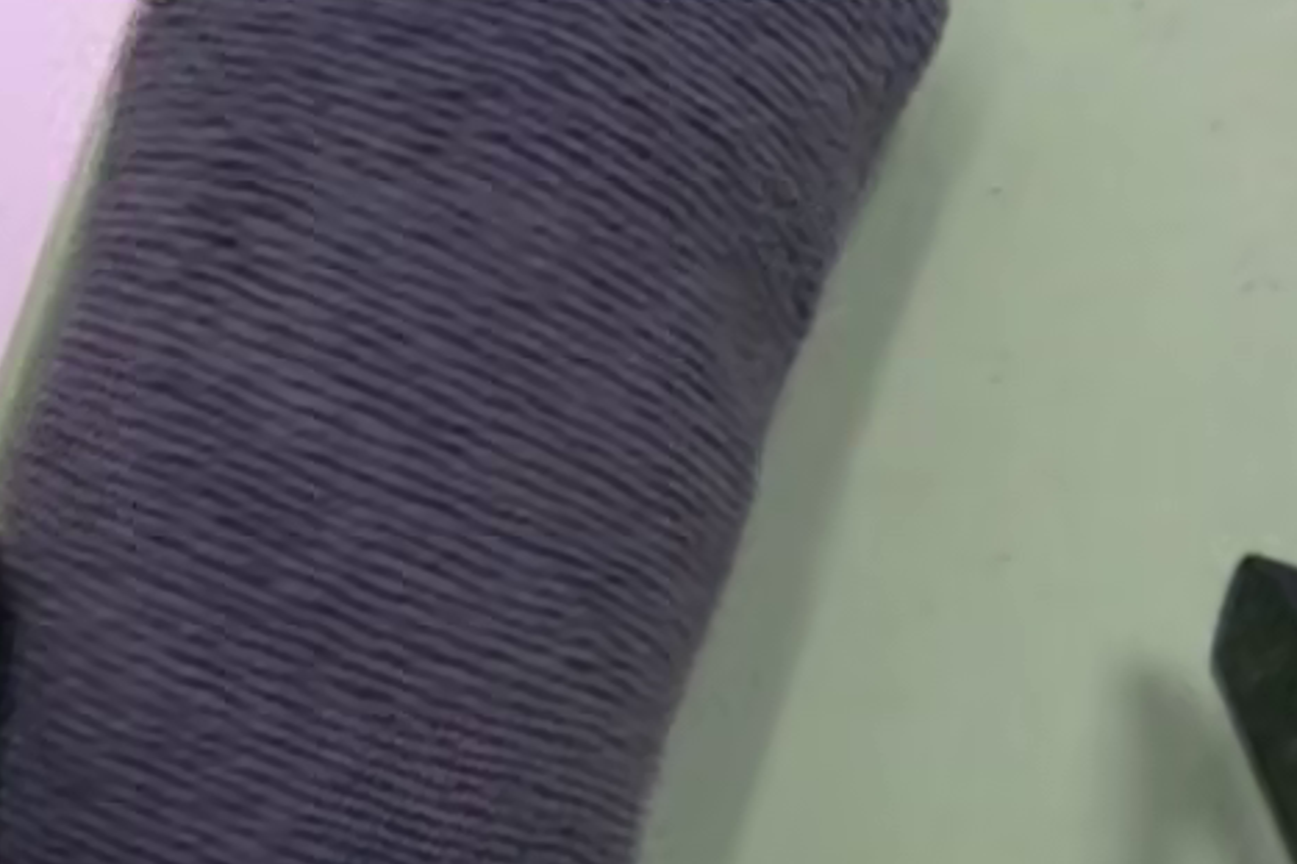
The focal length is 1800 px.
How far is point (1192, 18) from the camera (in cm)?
14.7
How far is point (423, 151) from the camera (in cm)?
11.9
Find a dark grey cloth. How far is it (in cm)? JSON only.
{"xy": [548, 4], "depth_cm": 12.0}
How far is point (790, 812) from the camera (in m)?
0.15
